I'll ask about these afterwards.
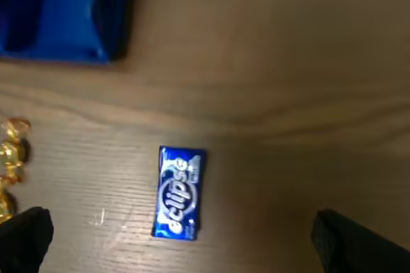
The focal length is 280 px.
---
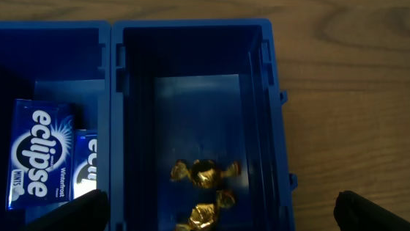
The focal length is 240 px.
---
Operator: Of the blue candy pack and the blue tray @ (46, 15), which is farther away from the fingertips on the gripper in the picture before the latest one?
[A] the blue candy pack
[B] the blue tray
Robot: B
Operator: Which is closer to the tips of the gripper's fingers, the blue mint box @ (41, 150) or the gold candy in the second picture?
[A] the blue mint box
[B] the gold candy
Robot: B
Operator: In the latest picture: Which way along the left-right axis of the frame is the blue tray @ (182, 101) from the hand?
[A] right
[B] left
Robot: B
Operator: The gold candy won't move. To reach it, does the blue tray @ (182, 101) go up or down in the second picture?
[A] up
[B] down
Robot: B
